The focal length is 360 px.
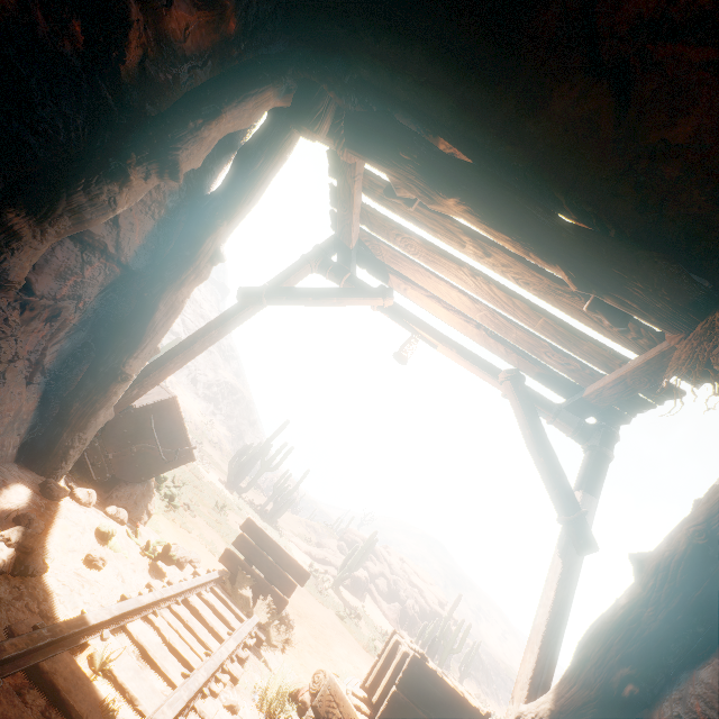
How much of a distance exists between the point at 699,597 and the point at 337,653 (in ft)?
29.0

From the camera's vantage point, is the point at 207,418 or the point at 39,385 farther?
the point at 207,418

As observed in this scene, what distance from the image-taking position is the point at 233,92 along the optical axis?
284 cm

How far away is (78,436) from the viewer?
3537 millimetres

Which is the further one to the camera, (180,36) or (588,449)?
(588,449)

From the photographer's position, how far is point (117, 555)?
11.0 ft

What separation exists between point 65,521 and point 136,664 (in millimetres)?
1364

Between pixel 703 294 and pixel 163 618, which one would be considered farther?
pixel 163 618

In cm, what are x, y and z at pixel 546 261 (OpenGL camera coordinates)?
(148, 78, -285)

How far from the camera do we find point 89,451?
173 inches

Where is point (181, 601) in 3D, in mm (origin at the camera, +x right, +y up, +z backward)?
(-1787, -2429, -3607)

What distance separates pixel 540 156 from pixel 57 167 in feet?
10.7

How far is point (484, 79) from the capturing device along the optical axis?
2.48m

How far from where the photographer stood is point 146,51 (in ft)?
7.75

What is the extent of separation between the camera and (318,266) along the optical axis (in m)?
5.56

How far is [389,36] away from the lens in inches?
102

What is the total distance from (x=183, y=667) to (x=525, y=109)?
4.67 metres

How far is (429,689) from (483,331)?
3.79 m

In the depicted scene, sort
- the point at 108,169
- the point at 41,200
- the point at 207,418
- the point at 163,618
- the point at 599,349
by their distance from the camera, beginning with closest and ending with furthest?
1. the point at 41,200
2. the point at 108,169
3. the point at 163,618
4. the point at 599,349
5. the point at 207,418

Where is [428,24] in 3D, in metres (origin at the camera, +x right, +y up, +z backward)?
(0.47, 2.28, -2.45)

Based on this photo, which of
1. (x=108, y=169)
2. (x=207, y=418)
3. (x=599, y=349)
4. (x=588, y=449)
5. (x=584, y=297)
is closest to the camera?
(x=108, y=169)

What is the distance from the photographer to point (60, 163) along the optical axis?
227 cm

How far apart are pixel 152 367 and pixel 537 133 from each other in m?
4.70
